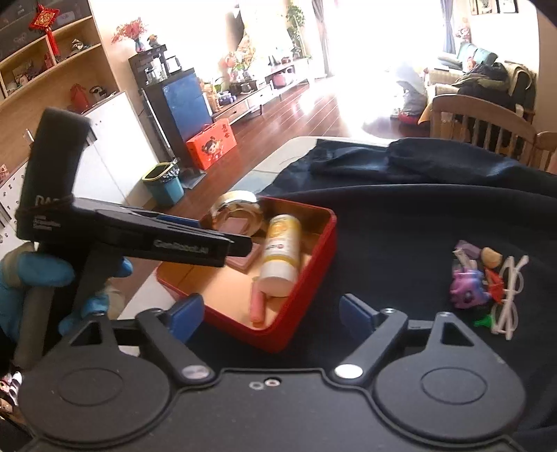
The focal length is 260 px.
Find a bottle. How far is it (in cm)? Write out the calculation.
Location: (281, 253)
Opposite edges: (263, 252), (299, 259)
Span in pixels = √((299 - 263)² + (259 - 252)²) = 37 px
True span ≈ 4.3 cm
Depth = focal length × true span / span in pixels = 260 × 4.3 / 37 = 30.2 cm
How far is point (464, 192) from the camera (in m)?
0.302
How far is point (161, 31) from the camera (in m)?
1.711
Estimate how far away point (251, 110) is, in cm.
288.2
